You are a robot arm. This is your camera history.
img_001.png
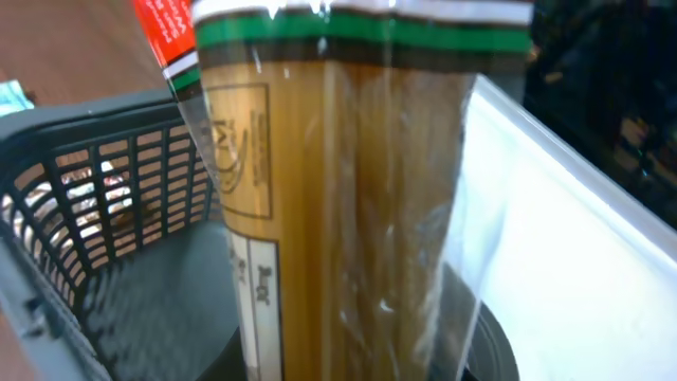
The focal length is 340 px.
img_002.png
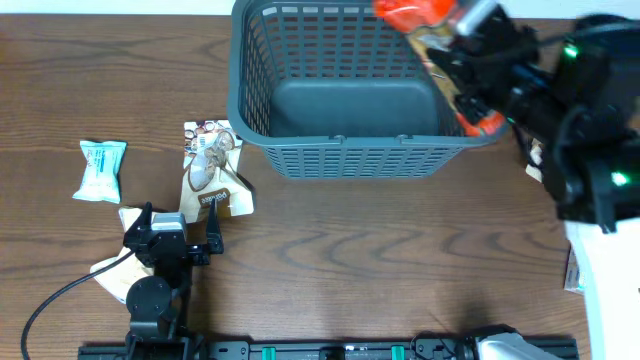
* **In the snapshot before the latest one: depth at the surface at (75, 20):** 76.9 centimetres
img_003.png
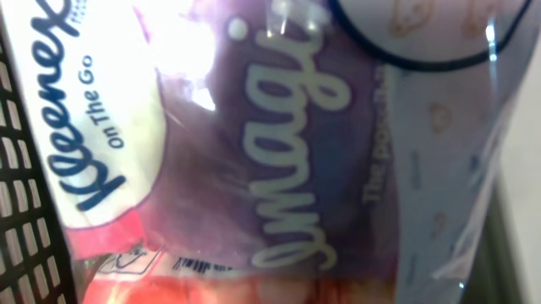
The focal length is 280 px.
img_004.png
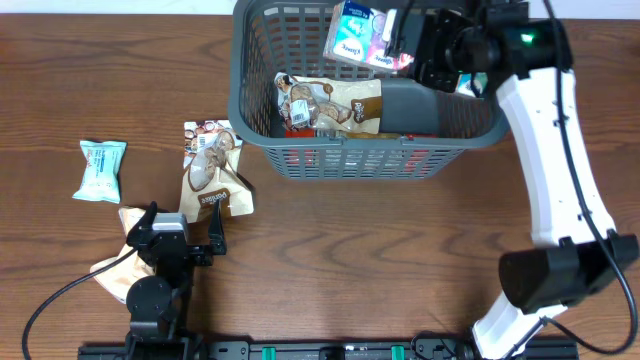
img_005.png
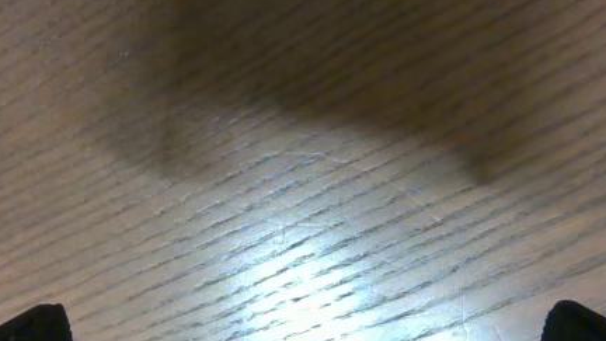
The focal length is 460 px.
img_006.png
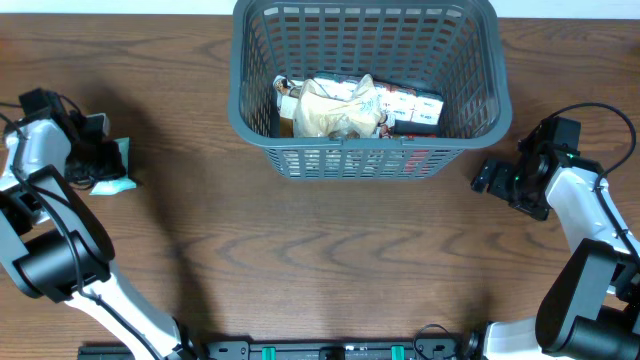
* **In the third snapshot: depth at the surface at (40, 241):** 23.0 centimetres
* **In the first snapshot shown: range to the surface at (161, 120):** 34.5 centimetres
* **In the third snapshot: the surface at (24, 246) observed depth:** 21.3 centimetres
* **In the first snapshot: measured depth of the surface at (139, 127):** 33.5 centimetres
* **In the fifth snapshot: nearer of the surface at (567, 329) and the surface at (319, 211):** the surface at (567, 329)
